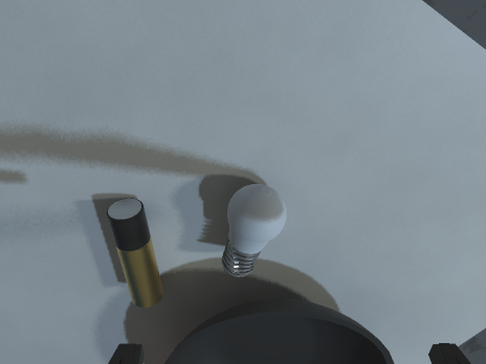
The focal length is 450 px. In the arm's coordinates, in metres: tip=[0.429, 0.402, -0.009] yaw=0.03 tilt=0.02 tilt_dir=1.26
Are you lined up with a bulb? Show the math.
Bulb: pixel (251, 226)
Spot straight below the gripper: (272, 232)
Gap right in the image ~ -0.008 m
Gap up in the image ~ 0.004 m
Image right, in the arm's axes = (cos(yaw), sin(yaw)) = (cos(0.03), sin(0.03)) = (1.000, 0.030)
Image up, in the arm's axes = (-sin(yaw), cos(yaw)) = (-0.030, 1.000)
Move = gap right * image right + gap up * image up = -0.008 * (1.000, 0.030) + 0.004 * (-0.030, 1.000) = (-0.008, 0.004) m
Target = tip + move = (0.429, 0.402) + (-0.008, 0.004) = (0.421, 0.406) m
Distance to move = sqrt((-0.008)**2 + 0.004**2) = 0.009 m
Lined up (within 0.02 m)? 0.009 < 0.02, so yes
